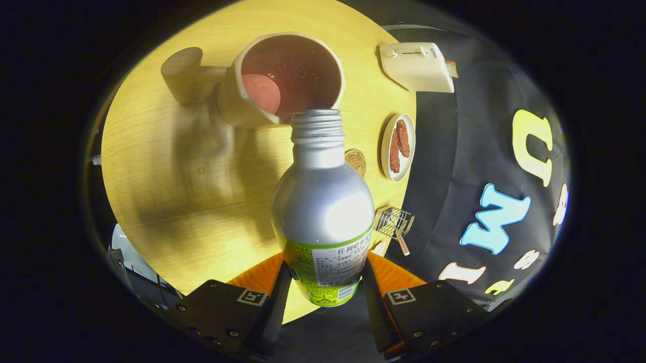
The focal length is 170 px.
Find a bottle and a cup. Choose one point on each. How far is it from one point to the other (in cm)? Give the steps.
Bottle: at (323, 212), depth ≈ 7.3 cm
Cup: at (282, 81), depth ≈ 14.5 cm
Gap in the image plane ≈ 15.8 cm
Depth gap = 14.5 − 7.3 = 7.2 cm
Distance = √(gap in the image plane² + depth gap²) = √(15.8² + 7.2²) = 17.4 cm
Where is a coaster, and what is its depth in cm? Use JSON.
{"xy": [356, 160], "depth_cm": 31.1}
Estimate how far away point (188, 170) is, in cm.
13.1
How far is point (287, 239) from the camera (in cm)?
8.1
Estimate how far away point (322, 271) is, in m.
0.088
